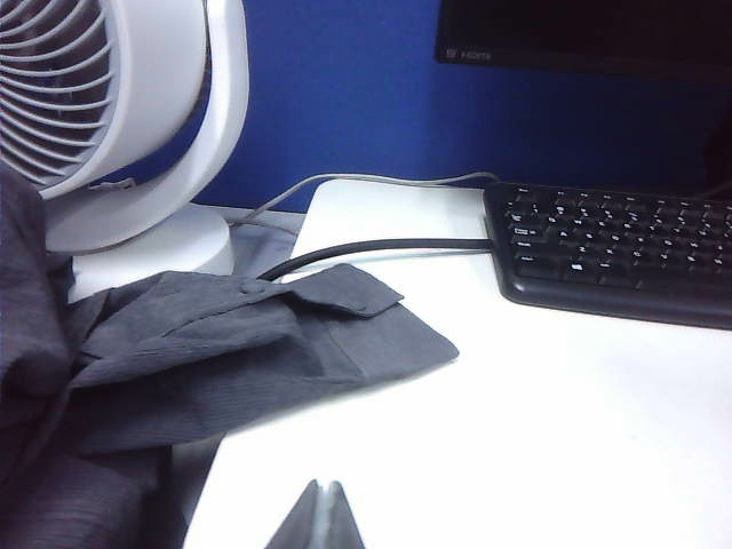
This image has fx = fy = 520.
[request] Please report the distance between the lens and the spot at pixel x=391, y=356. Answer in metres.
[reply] 0.280 m
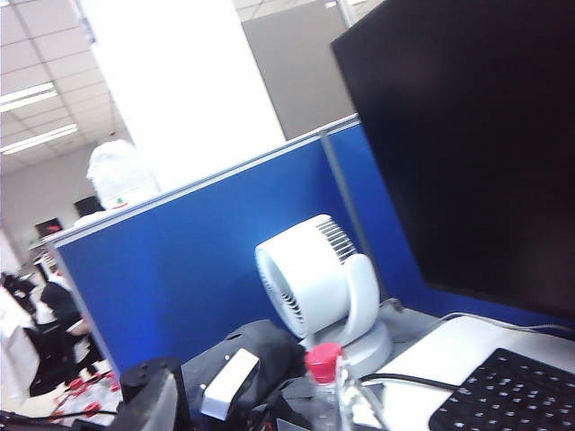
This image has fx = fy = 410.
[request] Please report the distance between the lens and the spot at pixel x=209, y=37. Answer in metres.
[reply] 1.378 m
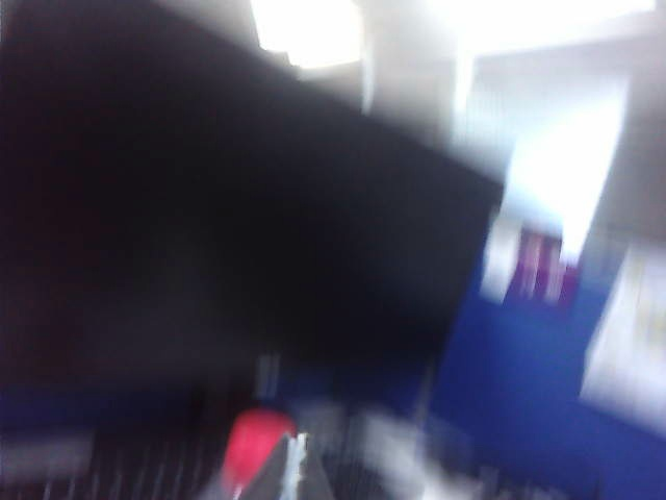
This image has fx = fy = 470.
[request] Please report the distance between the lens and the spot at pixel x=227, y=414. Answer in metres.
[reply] 0.553 m
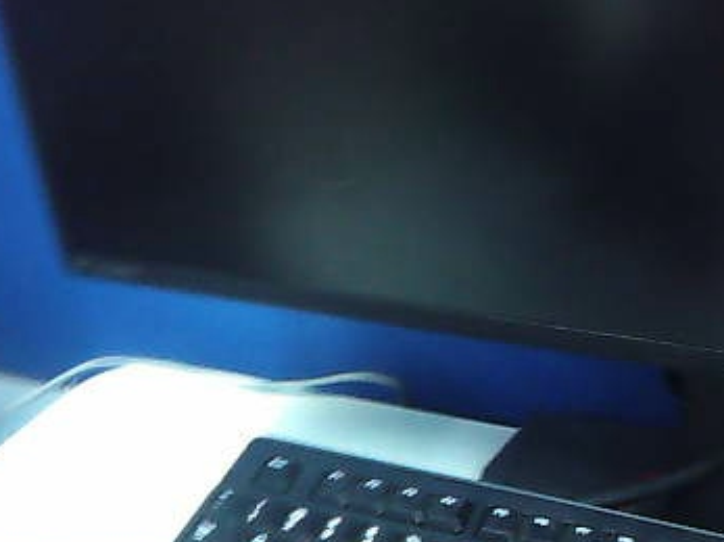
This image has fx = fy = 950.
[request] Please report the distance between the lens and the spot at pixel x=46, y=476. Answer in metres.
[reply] 0.528 m
